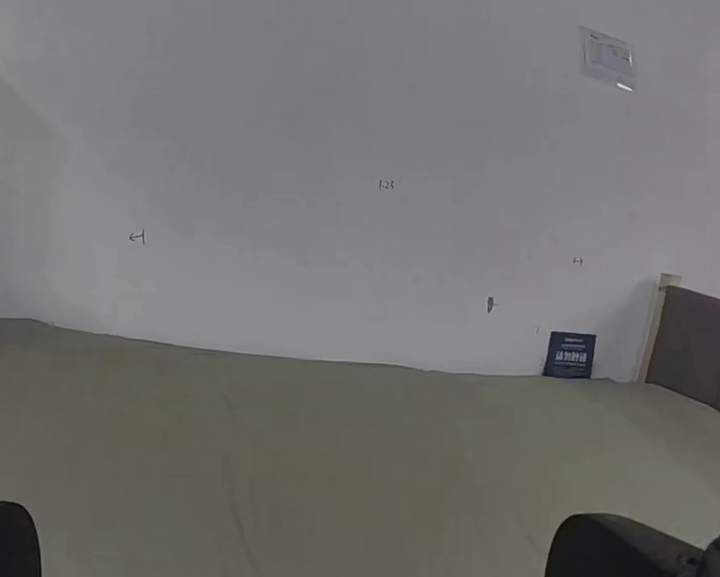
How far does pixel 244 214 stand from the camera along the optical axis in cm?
115.0

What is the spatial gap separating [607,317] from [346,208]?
0.909 m

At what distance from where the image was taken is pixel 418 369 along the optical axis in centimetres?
128.6

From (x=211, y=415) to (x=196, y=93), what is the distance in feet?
2.715

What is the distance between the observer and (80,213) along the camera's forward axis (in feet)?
3.561

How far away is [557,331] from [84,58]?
1607mm

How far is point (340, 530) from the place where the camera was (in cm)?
50.9

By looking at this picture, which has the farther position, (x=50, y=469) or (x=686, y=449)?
(x=686, y=449)

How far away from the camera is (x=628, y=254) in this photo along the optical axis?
1322 millimetres

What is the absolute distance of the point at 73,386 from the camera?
0.741 m

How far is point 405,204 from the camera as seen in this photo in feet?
3.937

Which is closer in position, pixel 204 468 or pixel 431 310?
pixel 204 468

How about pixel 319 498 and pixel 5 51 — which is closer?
pixel 319 498

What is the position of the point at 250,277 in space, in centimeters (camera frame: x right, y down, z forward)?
(-29.0, -3.1, 118.1)

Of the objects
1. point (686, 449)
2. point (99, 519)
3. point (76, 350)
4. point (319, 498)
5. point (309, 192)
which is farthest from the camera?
point (309, 192)

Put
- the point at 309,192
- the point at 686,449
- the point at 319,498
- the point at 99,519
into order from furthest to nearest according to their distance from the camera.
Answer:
the point at 309,192, the point at 686,449, the point at 319,498, the point at 99,519

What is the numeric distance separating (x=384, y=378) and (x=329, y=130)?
64.6cm

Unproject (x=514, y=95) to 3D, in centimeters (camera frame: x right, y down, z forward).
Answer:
(45.1, -54.4, 118.7)

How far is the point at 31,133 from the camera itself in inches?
40.12

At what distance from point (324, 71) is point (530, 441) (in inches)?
39.39

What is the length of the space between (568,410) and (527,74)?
91.6 centimetres

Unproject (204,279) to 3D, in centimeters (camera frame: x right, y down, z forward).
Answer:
(-41.6, -2.5, 116.6)

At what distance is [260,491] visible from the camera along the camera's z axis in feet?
1.834
